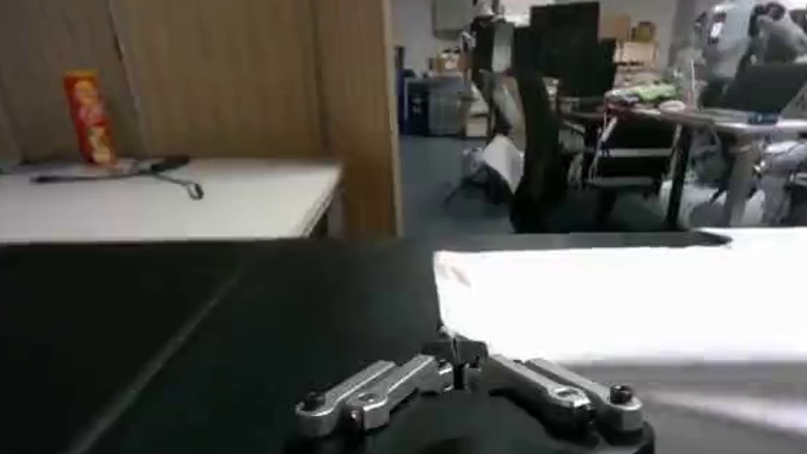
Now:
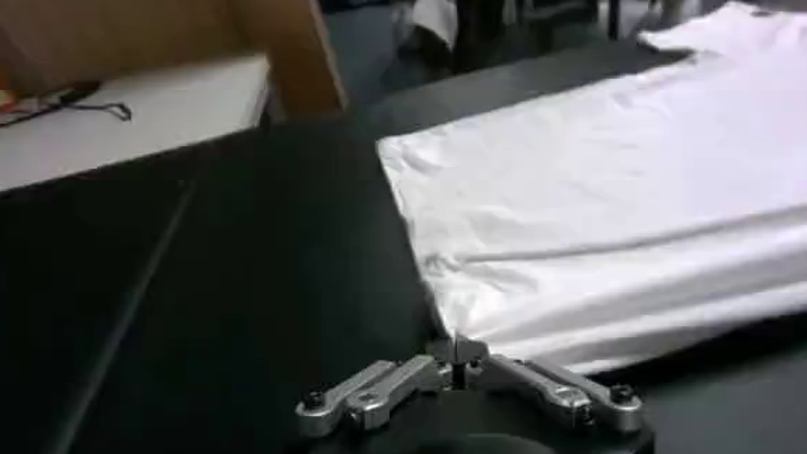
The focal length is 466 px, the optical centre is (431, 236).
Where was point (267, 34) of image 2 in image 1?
[347, 149]
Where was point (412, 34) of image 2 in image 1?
[479, 170]
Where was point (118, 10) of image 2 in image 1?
[228, 104]
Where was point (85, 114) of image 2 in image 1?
[165, 185]
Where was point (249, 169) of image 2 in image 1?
[288, 278]
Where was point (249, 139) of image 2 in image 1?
[298, 247]
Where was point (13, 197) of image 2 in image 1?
[69, 250]
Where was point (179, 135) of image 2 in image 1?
[237, 225]
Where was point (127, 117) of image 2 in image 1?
[198, 197]
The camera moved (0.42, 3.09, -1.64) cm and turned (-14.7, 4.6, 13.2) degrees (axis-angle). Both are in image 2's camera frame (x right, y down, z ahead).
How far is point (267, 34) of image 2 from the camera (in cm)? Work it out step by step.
Match in image 1: (347, 149)
Lens distortion: small
With the camera's turn undone = (347, 149) rotated by (14.7, -4.6, -13.2) degrees = (265, 43)
Shift in y = 43 - 34 = 9 px, too small to triangulate
Estimated depth ~ 112.3 cm
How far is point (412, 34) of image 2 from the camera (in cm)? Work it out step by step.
Match in image 1: (479, 170)
Lens distortion: small
With the camera's turn undone = (479, 170) rotated by (14.7, -4.6, -13.2) degrees = (412, 36)
Shift in y = 36 - 34 = 2 px, too small to triangulate
Estimated depth ~ 368.8 cm
